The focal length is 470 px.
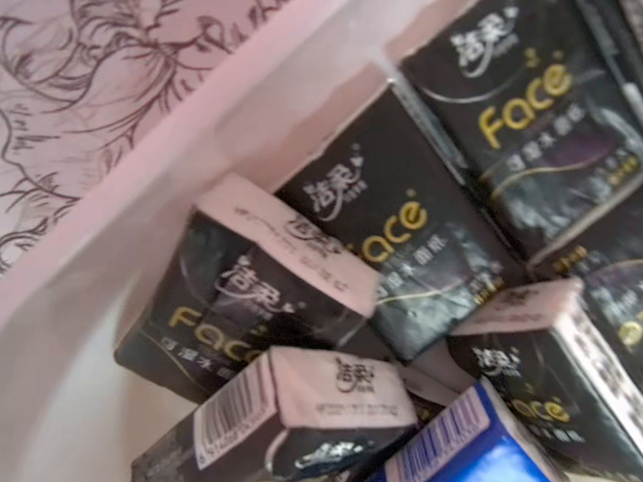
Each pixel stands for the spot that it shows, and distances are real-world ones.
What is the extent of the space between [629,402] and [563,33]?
0.301ft

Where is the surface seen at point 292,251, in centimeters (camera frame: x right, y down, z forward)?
(-0.6, 0.3, 11.6)

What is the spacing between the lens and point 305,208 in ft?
0.43

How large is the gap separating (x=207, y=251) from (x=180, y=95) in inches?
2.33

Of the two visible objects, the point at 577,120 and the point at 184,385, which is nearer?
the point at 577,120

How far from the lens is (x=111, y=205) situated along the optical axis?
0.299 feet

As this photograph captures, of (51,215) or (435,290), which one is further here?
(51,215)

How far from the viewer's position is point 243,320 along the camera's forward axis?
12.0 centimetres

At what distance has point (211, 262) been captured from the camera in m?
0.12

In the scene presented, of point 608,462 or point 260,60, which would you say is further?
point 608,462

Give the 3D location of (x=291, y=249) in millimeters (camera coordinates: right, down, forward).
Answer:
(-6, 2, 116)

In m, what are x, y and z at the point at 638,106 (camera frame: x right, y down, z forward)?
(0.085, -0.035, 0.114)

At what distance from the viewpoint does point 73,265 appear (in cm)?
9.8

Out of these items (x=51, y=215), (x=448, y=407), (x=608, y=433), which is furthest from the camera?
(x=51, y=215)

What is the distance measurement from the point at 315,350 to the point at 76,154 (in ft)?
0.30

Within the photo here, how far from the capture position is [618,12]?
106 mm

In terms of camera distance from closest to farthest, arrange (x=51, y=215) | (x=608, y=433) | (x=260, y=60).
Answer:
(x=260, y=60)
(x=608, y=433)
(x=51, y=215)

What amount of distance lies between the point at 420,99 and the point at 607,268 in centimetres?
6.9

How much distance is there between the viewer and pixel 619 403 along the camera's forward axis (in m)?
0.11

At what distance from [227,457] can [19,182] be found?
0.10 m

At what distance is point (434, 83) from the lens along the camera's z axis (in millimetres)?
119

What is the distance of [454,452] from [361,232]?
0.199 feet

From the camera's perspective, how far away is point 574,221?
0.12 m
